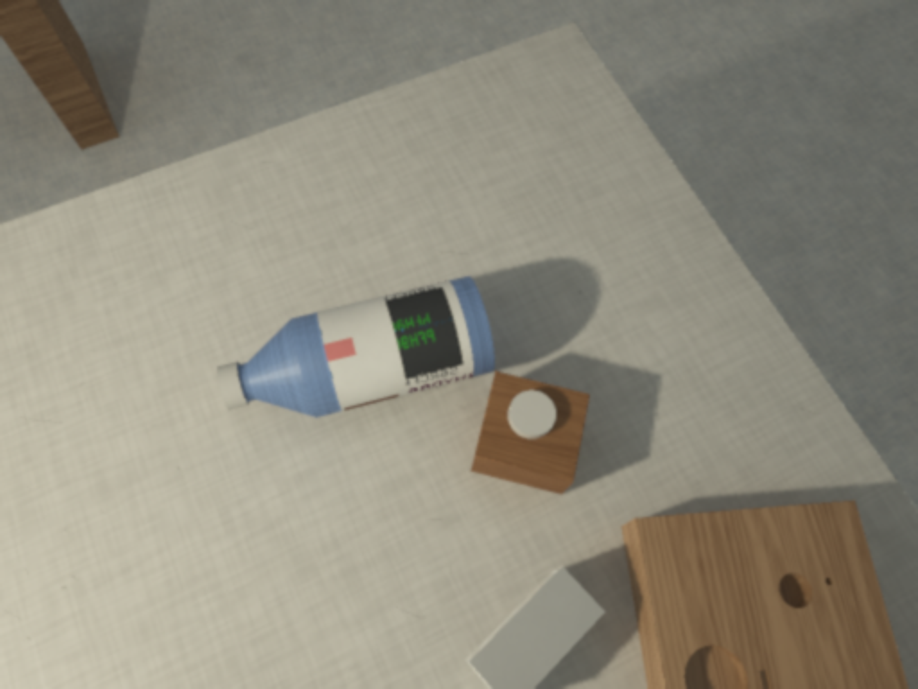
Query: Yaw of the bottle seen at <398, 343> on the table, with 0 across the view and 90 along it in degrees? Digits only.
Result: 16
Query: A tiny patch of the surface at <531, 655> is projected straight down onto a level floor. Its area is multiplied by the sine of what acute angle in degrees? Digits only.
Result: 90
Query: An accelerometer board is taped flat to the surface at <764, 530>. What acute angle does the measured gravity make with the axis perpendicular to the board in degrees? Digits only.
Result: 0
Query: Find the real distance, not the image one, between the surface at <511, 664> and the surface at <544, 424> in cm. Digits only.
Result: 14.3
